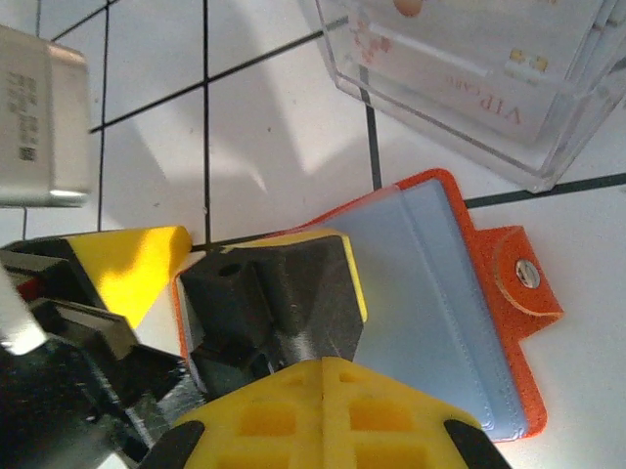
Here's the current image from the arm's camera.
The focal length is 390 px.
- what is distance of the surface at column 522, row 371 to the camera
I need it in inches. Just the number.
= 5.3
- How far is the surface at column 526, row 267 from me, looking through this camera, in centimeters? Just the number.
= 13.7
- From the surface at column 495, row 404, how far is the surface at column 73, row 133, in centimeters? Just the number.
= 15.6
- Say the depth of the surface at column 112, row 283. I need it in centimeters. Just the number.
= 18.5
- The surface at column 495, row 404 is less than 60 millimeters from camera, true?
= No
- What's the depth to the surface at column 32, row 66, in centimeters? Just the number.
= 9.3
